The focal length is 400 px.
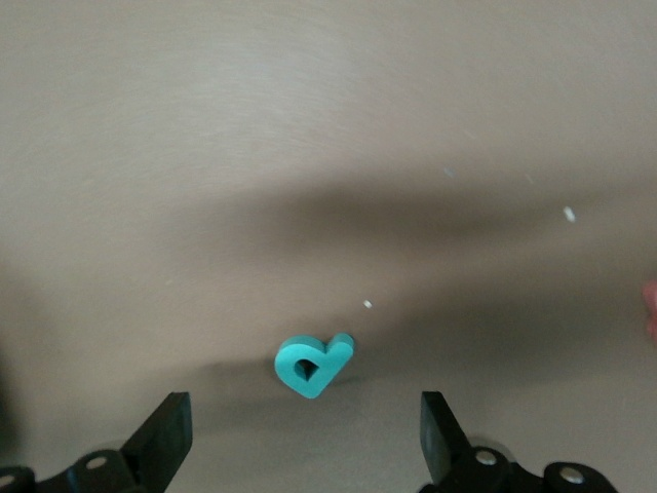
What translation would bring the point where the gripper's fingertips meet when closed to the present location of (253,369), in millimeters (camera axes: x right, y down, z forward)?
(-24, -10, 11)

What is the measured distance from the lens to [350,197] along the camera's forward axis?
0.514ft

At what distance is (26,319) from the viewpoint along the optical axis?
0.558 ft

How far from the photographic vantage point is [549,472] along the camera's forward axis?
3.84 inches

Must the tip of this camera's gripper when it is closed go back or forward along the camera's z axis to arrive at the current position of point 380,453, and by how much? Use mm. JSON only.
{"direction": "forward", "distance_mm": 22}

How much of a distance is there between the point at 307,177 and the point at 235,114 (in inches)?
1.39

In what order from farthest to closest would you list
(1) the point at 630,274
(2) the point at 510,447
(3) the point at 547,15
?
(2) the point at 510,447 → (1) the point at 630,274 → (3) the point at 547,15

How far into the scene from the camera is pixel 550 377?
0.577 feet

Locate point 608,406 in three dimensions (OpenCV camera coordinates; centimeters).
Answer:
(12.6, 7.1, 18.0)

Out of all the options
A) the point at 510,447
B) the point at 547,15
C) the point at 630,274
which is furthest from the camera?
the point at 510,447

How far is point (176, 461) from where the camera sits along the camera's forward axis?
0.136 metres

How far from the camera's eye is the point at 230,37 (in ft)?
0.467

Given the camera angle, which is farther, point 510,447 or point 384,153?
point 510,447

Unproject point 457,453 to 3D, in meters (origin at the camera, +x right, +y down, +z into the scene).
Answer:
(0.036, 0.058, 0.113)

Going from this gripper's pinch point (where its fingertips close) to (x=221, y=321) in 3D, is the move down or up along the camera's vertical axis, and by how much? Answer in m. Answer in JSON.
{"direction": "up", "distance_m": 0.032}

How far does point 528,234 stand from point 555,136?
3.9 centimetres

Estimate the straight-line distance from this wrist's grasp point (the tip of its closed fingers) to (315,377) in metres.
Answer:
0.010

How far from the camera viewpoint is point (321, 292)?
166mm

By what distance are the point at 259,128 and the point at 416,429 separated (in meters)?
0.149

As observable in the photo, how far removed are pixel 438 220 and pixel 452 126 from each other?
0.036 metres

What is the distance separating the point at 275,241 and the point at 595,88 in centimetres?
13.4

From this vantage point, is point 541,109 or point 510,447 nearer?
point 541,109

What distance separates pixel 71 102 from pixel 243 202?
0.074 meters

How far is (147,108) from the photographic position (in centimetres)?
14.8

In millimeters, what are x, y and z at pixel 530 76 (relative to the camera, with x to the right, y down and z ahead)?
(73, -64, 145)

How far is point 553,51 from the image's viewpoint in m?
0.143

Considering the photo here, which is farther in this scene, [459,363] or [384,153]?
[459,363]
